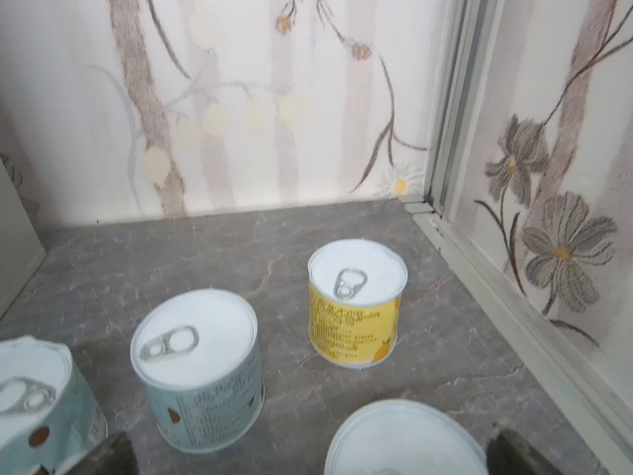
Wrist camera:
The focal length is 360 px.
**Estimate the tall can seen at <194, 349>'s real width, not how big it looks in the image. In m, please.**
approximately 0.068 metres

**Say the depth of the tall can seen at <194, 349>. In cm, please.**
approximately 21.4 centimetres

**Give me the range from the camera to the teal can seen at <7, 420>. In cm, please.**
approximately 17.8 centimetres

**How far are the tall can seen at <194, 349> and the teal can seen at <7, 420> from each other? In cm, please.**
approximately 9.2 centimetres

